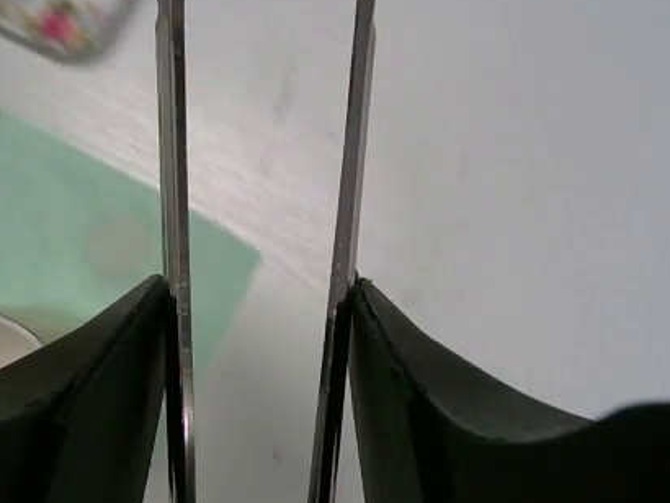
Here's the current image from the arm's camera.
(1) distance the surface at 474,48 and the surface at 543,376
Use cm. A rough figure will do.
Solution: 19
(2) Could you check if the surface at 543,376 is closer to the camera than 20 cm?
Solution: no
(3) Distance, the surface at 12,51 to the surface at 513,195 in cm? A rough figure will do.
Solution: 29
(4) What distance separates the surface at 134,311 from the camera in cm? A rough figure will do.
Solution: 12
